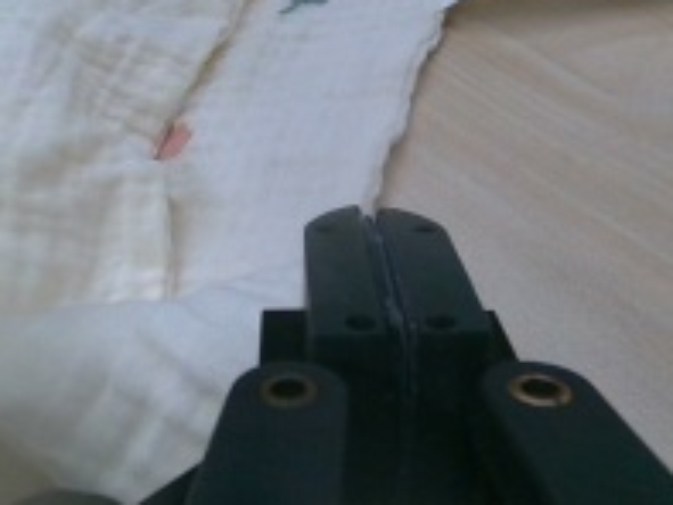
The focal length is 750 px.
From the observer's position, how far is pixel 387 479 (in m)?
0.08

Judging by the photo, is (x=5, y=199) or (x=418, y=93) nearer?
(x=5, y=199)

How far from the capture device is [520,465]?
62 mm

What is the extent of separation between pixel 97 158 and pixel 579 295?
0.391 feet

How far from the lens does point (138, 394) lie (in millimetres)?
131

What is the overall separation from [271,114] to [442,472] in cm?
14.0

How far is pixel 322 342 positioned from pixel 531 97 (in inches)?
5.10

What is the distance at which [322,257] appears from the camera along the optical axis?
0.10 m

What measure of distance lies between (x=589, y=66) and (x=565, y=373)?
137 mm

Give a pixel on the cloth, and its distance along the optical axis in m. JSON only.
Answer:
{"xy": [42, 175], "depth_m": 0.170}

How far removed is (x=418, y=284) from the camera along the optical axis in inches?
3.54

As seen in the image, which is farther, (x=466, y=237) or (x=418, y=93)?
(x=418, y=93)

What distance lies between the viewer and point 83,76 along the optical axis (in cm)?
19.9

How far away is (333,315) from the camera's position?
84 millimetres

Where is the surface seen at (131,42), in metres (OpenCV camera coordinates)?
(-0.061, -0.062, 0.214)

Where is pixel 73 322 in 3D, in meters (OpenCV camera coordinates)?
(-0.053, 0.014, 0.148)

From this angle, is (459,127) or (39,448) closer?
(39,448)

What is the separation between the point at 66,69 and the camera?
7.73 inches
